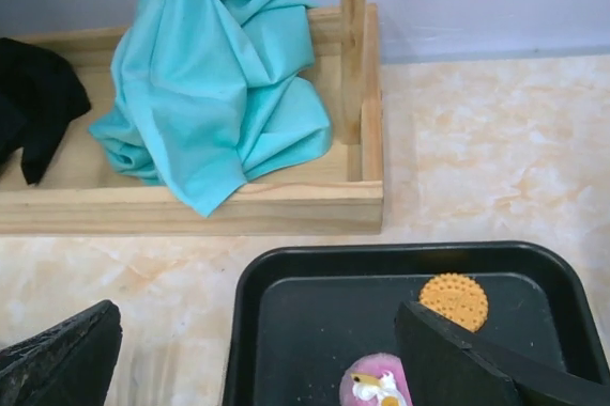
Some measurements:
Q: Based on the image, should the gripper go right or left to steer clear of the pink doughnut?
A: Left
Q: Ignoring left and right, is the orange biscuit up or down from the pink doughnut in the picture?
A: Up
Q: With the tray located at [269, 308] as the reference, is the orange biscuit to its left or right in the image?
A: Right
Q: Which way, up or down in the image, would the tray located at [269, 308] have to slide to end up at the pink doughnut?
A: Down
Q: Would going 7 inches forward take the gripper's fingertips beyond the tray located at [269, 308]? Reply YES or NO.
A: YES
